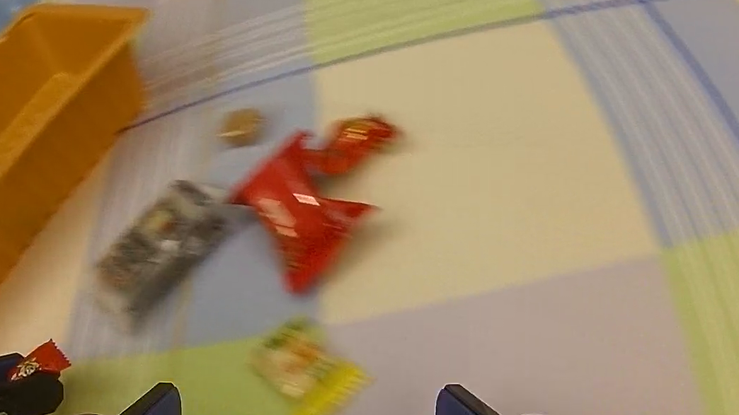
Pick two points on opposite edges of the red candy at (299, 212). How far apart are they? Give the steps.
True size: about 5.3 cm
Edge pixels: (260, 166), (336, 255)
Size in pixels = sqrt((336 - 260)^2 + (255 - 166)^2) = 117 px
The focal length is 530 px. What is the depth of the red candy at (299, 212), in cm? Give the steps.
Distance = focal length * true size / size in pixels = 530 * 5.3 / 117 = 24.0 cm
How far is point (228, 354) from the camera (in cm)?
22.8
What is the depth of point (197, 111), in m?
0.328
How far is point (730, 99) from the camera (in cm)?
20.1
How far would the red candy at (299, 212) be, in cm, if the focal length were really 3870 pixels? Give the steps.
Distance = focal length * true size / size in pixels = 3870 * 5.3 / 117 = 175.3 cm
